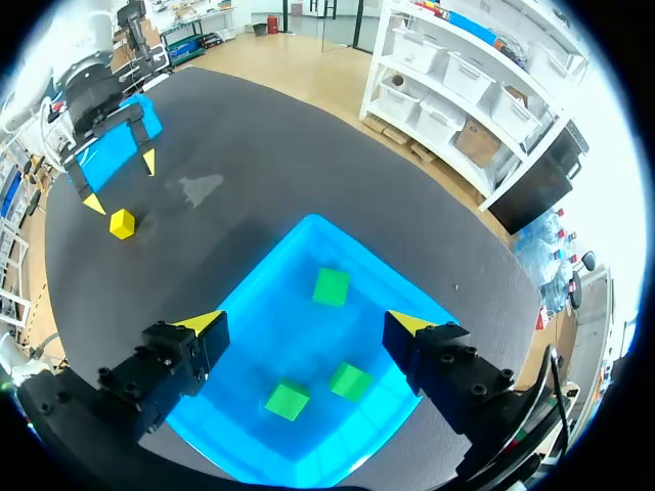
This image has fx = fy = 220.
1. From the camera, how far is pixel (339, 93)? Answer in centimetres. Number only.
155
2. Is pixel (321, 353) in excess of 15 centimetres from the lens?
Yes
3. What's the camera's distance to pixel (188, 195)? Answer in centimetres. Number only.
27
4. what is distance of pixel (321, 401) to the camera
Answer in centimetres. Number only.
18
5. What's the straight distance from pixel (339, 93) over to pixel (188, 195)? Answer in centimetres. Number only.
179
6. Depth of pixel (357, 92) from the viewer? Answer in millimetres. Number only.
1582
